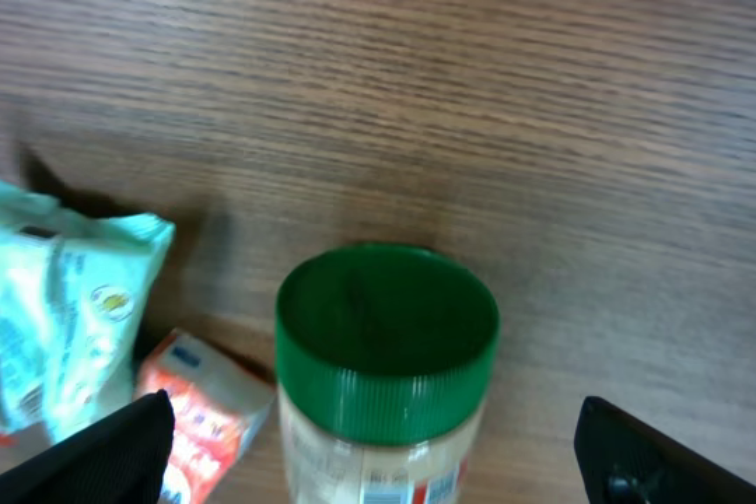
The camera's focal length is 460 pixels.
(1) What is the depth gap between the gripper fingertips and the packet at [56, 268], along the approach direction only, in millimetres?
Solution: 49 mm
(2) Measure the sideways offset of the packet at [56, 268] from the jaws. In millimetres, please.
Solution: left 96 mm
